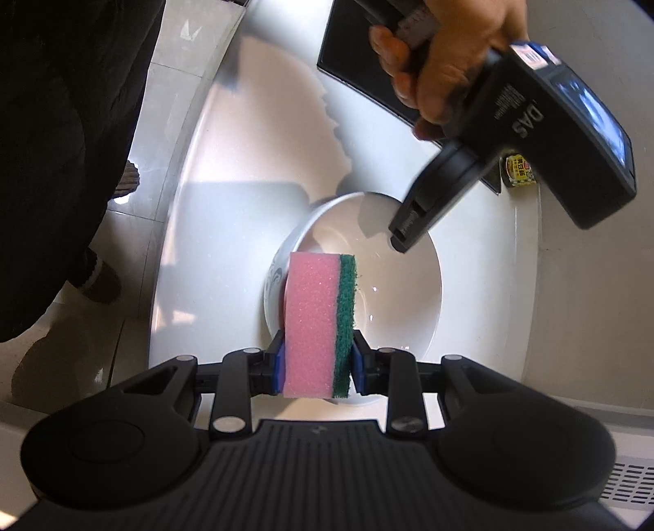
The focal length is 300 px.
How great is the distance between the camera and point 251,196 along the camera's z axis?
0.779ft

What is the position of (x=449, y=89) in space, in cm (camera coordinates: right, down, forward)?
(5.8, -7.7, 10.9)

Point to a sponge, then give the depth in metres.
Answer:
(319, 323), 0.125 metres

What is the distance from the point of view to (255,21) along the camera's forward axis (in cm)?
23.0

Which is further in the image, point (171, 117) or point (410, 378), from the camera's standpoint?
point (171, 117)

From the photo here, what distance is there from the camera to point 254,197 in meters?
0.239

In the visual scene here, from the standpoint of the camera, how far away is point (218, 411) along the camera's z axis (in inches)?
2.43

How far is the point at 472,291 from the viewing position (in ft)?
1.379

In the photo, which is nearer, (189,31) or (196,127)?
(196,127)

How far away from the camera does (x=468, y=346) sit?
419 mm

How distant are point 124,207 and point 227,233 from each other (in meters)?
0.963

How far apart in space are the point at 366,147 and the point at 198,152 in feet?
0.568

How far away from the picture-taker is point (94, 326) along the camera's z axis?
33.44 inches

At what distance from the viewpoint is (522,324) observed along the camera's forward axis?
18.65 inches

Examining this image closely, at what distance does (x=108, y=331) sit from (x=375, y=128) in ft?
3.482

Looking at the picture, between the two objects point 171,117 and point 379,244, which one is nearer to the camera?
point 379,244

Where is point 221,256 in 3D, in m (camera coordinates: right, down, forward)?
(-0.073, -0.005, 0.225)

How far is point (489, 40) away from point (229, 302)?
0.234m
